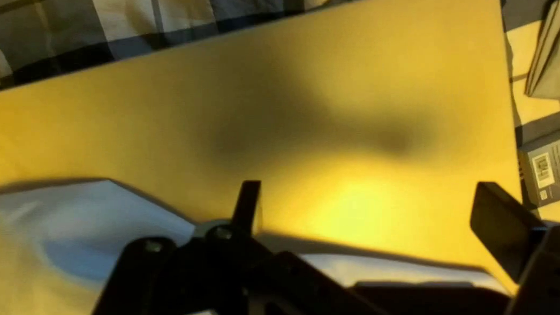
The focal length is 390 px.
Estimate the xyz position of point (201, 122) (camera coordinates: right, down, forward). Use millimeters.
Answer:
(-39, -17, 195)

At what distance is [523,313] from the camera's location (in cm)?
7.4

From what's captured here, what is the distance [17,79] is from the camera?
561 millimetres

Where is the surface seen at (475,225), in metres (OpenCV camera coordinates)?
(0.078, 0.027, 0.156)

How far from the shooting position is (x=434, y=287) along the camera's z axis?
0.310 ft

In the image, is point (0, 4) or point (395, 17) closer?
point (395, 17)

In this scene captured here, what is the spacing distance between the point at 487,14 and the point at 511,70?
51.6cm

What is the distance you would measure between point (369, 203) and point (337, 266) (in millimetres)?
37

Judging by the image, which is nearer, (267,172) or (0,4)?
(267,172)

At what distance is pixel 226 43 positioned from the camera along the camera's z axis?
18.7cm

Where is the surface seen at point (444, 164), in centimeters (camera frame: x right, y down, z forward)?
(8.6, 0.4, 20.4)

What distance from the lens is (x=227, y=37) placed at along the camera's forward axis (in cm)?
18.6

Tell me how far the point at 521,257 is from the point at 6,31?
64.7cm

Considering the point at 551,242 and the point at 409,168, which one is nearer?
the point at 551,242

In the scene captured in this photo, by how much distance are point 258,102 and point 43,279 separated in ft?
0.408

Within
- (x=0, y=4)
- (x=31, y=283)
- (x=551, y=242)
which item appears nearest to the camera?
(x=551, y=242)

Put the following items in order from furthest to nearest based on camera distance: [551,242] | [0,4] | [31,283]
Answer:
1. [0,4]
2. [31,283]
3. [551,242]

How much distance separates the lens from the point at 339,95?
0.638ft

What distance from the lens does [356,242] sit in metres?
0.212

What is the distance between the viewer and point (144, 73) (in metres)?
0.188

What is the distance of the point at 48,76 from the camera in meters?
0.553

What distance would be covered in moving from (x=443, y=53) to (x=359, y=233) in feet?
0.334

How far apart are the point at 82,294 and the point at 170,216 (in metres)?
0.050
